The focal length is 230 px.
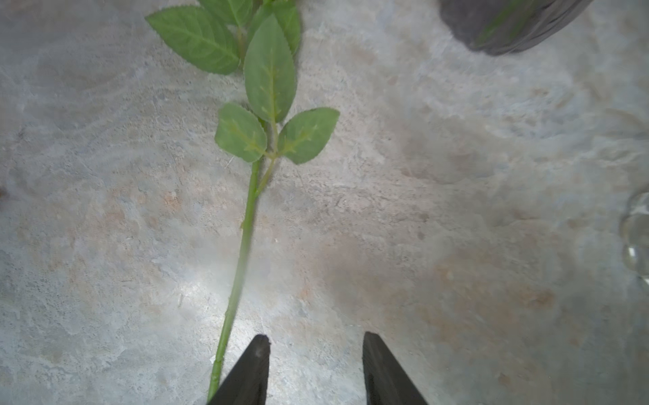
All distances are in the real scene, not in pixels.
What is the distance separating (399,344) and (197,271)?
0.158 m

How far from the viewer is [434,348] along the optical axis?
0.168 metres

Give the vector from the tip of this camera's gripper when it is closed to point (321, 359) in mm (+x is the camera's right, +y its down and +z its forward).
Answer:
(2, 51, 70)

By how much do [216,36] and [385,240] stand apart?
0.631 ft

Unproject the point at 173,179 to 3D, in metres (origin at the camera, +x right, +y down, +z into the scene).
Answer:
(-0.112, -0.022, 0.177)

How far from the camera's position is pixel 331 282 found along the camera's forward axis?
171mm

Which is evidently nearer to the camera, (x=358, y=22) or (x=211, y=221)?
(x=211, y=221)

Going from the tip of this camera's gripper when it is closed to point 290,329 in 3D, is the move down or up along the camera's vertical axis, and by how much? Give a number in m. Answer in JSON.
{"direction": "down", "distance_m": 0.031}

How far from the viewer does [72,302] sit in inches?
6.50

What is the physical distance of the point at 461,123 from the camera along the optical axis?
18.7cm

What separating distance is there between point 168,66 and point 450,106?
0.235m

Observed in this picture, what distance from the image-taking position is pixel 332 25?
0.635 feet

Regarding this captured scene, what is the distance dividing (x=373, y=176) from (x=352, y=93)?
0.220 ft

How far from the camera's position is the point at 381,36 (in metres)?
0.193

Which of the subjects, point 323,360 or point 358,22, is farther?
point 358,22

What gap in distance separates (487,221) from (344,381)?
15.8 cm

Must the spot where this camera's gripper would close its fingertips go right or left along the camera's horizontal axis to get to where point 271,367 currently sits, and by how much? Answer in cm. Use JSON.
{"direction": "left", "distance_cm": 3.3}

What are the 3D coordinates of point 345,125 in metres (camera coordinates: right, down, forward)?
(0.023, -0.064, 0.185)

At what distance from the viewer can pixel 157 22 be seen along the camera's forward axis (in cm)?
15.8

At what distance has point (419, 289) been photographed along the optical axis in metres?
0.172

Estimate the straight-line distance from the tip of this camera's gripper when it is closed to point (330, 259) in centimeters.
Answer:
8.0

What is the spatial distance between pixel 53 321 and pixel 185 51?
20.6cm

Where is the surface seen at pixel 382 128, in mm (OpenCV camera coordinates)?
(53, -62, 185)

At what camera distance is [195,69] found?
187 millimetres
